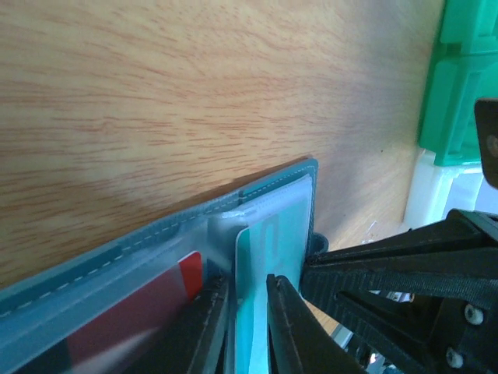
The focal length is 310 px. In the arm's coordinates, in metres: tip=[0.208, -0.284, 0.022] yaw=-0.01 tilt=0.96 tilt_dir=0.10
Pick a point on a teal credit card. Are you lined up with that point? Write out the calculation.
Teal credit card: pixel (257, 257)
Going straight down, the gripper lands at: (239, 288)
Gap right in the picture ≈ 0.010 m
Gap up in the picture ≈ 0.006 m
Picture right, in the arm's axes = (cos(yaw), sin(yaw)) = (cos(-0.01), sin(-0.01)) = (1.000, -0.010)
Picture up, in the arm's axes = (-sin(yaw), cos(yaw)) = (0.010, 1.000)
Move = gap right · picture right + gap up · picture up = 0.010 · (1.000, -0.010) + 0.006 · (0.010, 1.000) = (0.010, 0.006) m
Target = tip + move = (0.208, -0.284) + (0.010, 0.006) = (0.218, -0.278) m
Length of the move = √(0.010² + 0.006²) = 0.012 m
Lined up (within 0.02 m)? 0.012 < 0.02, so yes
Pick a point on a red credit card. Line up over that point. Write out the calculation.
Red credit card: pixel (190, 268)
Going straight down, the gripper lands at: (239, 288)
Gap right in the picture ≈ -0.017 m
Gap up in the picture ≈ 0.016 m
Picture right, in the arm's axes = (cos(yaw), sin(yaw)) = (cos(-0.01), sin(-0.01)) = (1.000, -0.010)
Picture up, in the arm's axes = (-sin(yaw), cos(yaw)) = (0.010, 1.000)
Move = gap right · picture right + gap up · picture up = -0.017 · (1.000, -0.010) + 0.016 · (0.010, 1.000) = (-0.017, 0.016) m
Target = tip + move = (0.208, -0.284) + (-0.017, 0.016) = (0.191, -0.268) m
Length of the move = √((-0.017)² + 0.016²) = 0.023 m
Lined up to begin with (within 0.02 m)? 0.023 ≥ 0.02, so no
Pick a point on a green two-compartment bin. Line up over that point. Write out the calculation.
Green two-compartment bin: pixel (459, 86)
Going straight down, the gripper lands at: (239, 288)
Gap right in the picture ≈ 0.329 m
Gap up in the picture ≈ 0.050 m
Picture right, in the arm's axes = (cos(yaw), sin(yaw)) = (cos(-0.01), sin(-0.01)) = (1.000, -0.010)
Picture up, in the arm's axes = (-sin(yaw), cos(yaw)) = (0.010, 1.000)
Move = gap right · picture right + gap up · picture up = 0.329 · (1.000, -0.010) + 0.050 · (0.010, 1.000) = (0.330, 0.047) m
Target = tip + move = (0.208, -0.284) + (0.330, 0.047) = (0.538, -0.237) m
Length of the move = √(0.330² + 0.047²) = 0.333 m
Lined up to begin with (within 0.02 m)? 0.333 ≥ 0.02, so no
